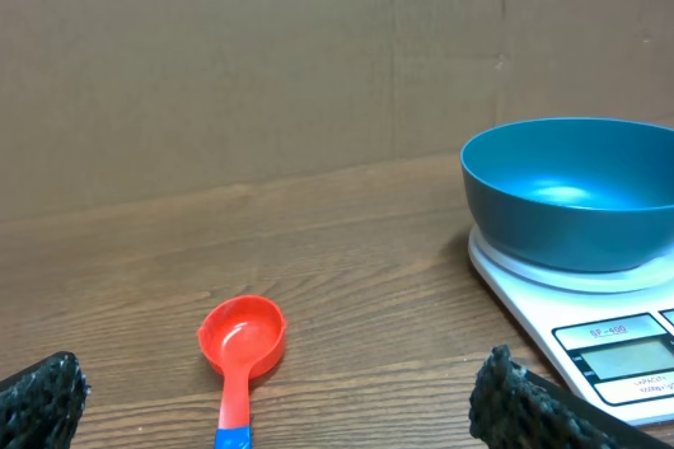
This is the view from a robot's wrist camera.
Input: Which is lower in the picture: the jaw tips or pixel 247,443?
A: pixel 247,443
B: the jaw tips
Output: A
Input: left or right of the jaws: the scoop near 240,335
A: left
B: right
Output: A
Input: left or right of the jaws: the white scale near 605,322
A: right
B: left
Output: A
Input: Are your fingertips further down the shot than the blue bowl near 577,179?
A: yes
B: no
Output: A
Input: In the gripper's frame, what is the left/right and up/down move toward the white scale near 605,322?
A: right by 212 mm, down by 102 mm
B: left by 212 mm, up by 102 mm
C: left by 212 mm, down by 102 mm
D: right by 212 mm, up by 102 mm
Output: A
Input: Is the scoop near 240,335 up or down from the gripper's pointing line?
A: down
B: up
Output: A
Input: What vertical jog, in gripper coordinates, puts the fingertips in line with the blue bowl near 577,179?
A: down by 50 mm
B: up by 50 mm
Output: A
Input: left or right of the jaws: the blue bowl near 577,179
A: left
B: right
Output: B
